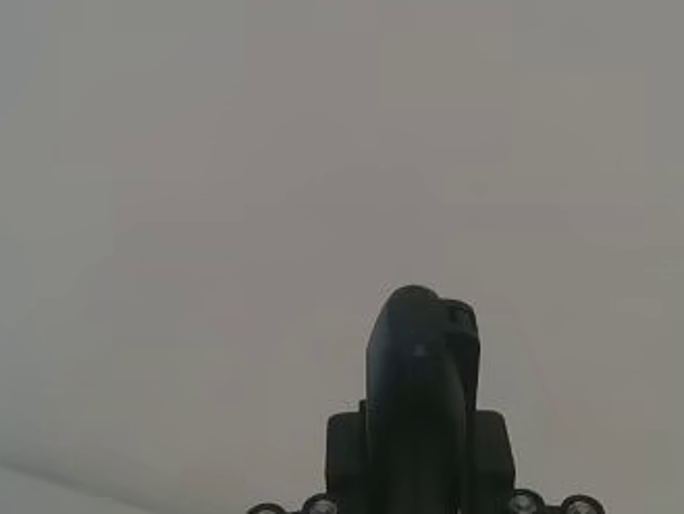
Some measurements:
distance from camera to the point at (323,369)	543 mm
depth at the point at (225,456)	617 mm
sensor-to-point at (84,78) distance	622 mm
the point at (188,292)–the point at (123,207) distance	85 mm
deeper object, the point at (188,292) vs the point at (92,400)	The point at (92,400)
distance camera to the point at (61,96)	641 mm
